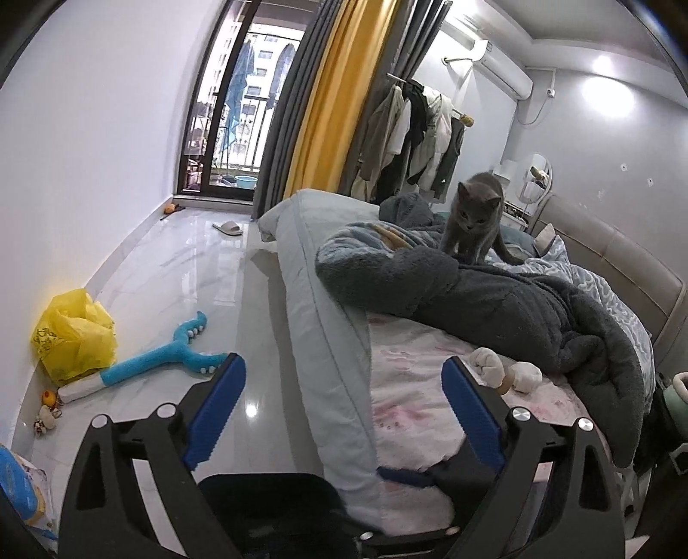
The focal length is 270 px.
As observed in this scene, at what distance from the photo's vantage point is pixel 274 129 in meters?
1.537

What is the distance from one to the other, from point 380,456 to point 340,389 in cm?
14.1

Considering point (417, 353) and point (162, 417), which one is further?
point (417, 353)

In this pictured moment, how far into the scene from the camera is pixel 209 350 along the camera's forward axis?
2.582 ft

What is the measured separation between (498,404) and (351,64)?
209.5 cm

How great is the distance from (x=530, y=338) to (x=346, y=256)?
0.398m

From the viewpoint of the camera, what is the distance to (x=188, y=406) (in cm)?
7.2

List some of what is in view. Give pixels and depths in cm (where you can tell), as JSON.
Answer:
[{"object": "slipper", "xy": [228, 227], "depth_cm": 159.1}, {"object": "dark blanket", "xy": [516, 301], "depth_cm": 44.4}, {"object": "grey cat", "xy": [475, 219]}, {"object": "blue plush toy", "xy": [172, 357], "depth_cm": 66.9}, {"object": "pink sheet", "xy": [413, 387], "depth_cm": 31.9}, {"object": "yellow plastic bag", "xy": [73, 340]}]

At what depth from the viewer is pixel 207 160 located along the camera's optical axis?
1797 millimetres

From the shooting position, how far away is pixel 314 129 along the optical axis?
162.6cm

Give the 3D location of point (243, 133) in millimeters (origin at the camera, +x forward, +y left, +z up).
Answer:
(2493, 1116, 1711)

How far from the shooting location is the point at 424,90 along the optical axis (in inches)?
60.11

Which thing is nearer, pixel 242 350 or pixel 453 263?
pixel 453 263

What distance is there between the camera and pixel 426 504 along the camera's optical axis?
0.645ft

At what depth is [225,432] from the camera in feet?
1.861

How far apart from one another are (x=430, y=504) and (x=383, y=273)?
0.326m

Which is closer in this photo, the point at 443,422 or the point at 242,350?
the point at 443,422

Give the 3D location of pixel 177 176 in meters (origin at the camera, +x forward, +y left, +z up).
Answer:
(1.725, 1.344, 0.891)
